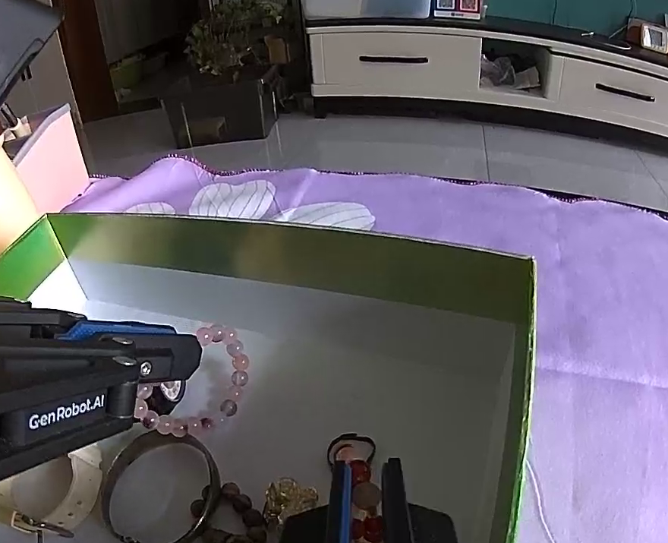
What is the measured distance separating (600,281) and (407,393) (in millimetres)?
159

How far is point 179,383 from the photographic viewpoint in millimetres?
218

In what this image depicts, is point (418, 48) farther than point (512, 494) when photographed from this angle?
Yes

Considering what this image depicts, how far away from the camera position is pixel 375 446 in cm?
19.1

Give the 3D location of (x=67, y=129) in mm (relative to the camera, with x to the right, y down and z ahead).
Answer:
(-271, -156, 408)

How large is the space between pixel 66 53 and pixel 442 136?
2.015m

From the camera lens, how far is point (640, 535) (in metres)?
0.141

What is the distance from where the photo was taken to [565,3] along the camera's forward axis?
4.849 ft

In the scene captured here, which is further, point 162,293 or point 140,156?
point 140,156

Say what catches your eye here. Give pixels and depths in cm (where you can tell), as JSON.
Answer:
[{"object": "cream watch", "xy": [48, 492], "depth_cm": 17.9}, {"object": "metal bangle", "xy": [159, 492]}, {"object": "pale ring", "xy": [217, 385]}]

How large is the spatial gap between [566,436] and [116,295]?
27.1cm

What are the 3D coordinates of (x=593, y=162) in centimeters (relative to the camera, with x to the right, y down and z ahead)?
(86.7, -40.7, 140.0)

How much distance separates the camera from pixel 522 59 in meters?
1.515

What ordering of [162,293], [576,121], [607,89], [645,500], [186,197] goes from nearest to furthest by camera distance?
1. [645,500]
2. [162,293]
3. [186,197]
4. [607,89]
5. [576,121]

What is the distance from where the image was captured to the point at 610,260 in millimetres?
285

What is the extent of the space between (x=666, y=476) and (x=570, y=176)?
1365mm

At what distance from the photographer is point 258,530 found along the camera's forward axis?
16.0cm

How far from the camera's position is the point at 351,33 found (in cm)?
150.2
